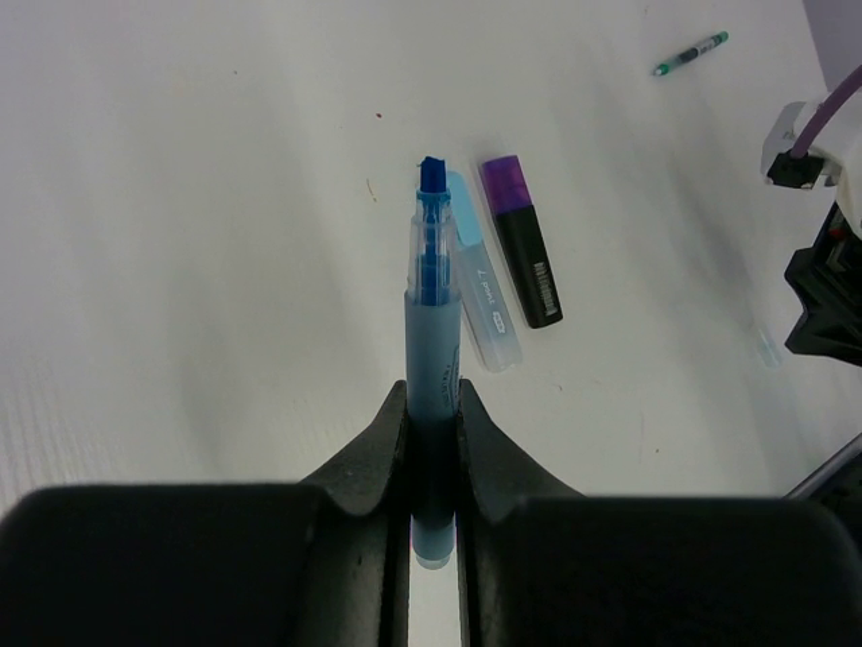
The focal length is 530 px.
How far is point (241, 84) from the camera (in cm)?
25.9
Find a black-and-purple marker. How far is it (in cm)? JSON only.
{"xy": [523, 243], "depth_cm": 31.6}
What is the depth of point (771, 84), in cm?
51.6
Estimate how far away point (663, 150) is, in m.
0.417
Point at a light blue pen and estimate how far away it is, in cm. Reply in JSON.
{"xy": [430, 309], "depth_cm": 10.4}
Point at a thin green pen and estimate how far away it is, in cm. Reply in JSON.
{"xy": [690, 55], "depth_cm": 44.3}
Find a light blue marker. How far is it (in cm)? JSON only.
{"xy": [482, 302], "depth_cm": 30.0}
